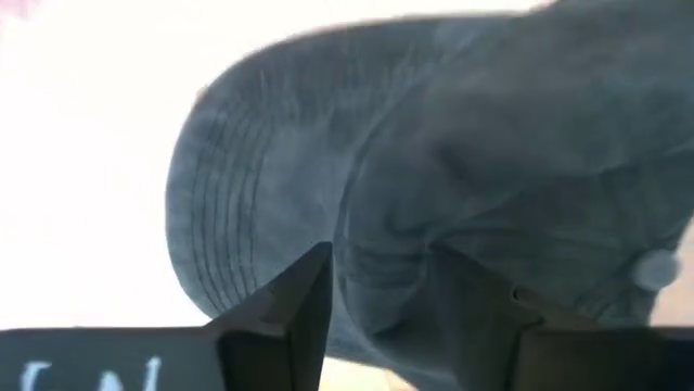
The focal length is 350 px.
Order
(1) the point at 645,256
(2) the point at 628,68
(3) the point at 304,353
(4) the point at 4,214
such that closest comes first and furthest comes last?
(3) the point at 304,353 → (2) the point at 628,68 → (1) the point at 645,256 → (4) the point at 4,214

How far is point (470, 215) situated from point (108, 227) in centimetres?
18.7

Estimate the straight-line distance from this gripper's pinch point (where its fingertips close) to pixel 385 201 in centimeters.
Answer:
3.1

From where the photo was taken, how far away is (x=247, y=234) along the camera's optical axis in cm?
16.7

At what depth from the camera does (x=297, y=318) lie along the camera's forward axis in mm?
64

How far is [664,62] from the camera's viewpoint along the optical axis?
122 millimetres

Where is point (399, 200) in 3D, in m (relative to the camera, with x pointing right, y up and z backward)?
(0.019, 0.000, -0.133)

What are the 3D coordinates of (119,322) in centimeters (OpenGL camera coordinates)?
(-13.9, -7.4, -20.9)

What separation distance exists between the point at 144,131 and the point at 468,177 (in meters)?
0.153

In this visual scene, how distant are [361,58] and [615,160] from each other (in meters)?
0.106

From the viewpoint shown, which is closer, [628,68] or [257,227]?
[628,68]

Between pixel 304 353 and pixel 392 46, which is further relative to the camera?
pixel 392 46

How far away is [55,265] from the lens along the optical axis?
20.4 cm

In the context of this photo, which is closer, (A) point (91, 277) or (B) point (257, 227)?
(B) point (257, 227)

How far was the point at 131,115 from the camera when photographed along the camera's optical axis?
6.68 inches

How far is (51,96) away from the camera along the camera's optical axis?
0.172 meters

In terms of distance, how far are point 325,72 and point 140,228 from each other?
13.1 cm

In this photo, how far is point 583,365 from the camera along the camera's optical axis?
1.73 inches

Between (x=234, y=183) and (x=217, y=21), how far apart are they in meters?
0.071

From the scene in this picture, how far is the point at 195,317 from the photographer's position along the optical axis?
0.199 m

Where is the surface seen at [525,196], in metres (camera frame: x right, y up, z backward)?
(0.068, 0.001, -0.136)

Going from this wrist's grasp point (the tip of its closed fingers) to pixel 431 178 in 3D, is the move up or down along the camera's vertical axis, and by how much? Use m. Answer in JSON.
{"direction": "up", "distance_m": 0.027}

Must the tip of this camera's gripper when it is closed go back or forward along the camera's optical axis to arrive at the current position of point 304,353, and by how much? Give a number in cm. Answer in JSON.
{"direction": "back", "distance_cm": 4.1}

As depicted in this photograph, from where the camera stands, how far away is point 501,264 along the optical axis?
0.141m

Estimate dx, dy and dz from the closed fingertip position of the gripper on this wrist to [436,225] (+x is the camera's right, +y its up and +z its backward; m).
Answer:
(0.023, 0.009, -0.024)

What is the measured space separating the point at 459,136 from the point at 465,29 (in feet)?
0.135

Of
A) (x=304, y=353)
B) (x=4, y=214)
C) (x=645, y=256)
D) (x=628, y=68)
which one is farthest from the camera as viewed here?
(x=4, y=214)
